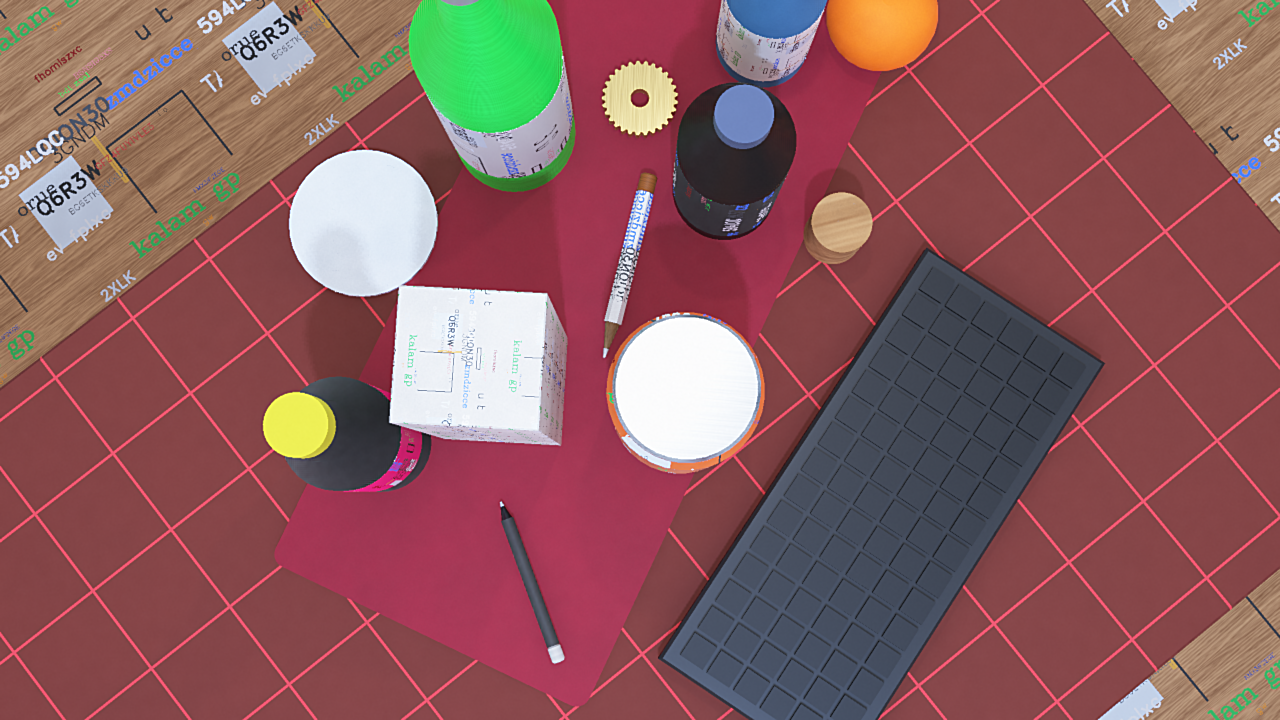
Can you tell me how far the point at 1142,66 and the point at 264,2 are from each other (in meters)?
1.076

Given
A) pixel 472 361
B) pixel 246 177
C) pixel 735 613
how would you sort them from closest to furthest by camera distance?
pixel 472 361, pixel 735 613, pixel 246 177

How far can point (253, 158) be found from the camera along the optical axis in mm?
1784

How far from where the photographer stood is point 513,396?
707mm

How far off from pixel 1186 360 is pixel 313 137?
1172mm

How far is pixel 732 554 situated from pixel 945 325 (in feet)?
0.627

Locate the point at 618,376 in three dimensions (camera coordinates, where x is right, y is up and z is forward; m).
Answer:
(-0.011, -0.009, 0.769)

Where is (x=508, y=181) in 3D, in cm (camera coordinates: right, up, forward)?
(-8.0, 10.8, 89.3)

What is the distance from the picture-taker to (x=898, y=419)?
0.895 meters

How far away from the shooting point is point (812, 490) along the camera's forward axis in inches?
35.08

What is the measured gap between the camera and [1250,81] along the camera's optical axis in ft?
5.880

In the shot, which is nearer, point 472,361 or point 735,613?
point 472,361

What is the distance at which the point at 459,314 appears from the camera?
0.711 meters

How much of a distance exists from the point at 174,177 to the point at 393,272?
97.4 cm

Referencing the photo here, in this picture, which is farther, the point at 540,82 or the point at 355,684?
the point at 355,684

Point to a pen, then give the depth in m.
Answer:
(531,586), 0.892 m

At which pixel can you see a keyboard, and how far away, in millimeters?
[883,504], 890 millimeters

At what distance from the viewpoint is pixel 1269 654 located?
5.671 ft

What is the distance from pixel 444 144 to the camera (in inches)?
36.54
